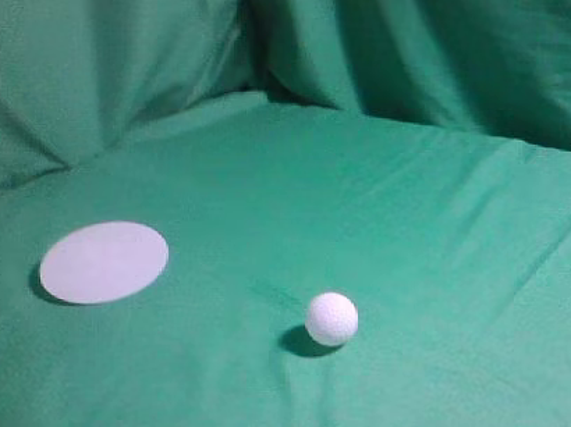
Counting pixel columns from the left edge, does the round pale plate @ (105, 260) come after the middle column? No.
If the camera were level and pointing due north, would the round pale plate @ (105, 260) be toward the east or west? West.
